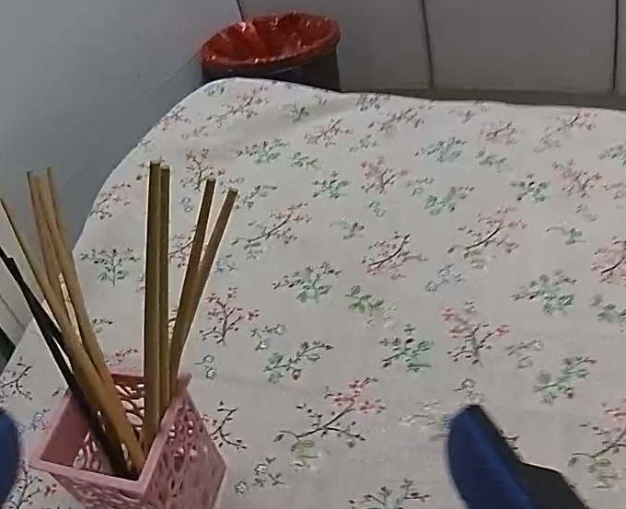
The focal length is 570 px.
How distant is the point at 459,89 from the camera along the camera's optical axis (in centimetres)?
115.8

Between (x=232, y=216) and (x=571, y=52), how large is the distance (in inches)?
33.36

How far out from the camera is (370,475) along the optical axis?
34.5 centimetres

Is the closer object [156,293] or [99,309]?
[156,293]

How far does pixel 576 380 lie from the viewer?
1.197 feet

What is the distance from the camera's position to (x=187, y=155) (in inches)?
24.86

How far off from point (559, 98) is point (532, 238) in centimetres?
77.1

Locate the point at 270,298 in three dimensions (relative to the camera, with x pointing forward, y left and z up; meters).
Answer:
(0.476, 0.036, -0.037)

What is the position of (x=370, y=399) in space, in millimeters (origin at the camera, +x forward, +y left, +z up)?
(390, -42, -101)

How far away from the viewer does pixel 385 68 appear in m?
1.169

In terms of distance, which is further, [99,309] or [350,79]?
[350,79]

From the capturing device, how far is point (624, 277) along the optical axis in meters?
0.421

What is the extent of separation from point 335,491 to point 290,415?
70mm

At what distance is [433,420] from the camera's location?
0.367 m

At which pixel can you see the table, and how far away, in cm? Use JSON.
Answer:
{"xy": [513, 305], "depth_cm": 42.6}

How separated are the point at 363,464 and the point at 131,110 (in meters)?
0.692

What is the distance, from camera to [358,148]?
0.613 meters

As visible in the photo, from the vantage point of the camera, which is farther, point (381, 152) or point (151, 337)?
point (381, 152)
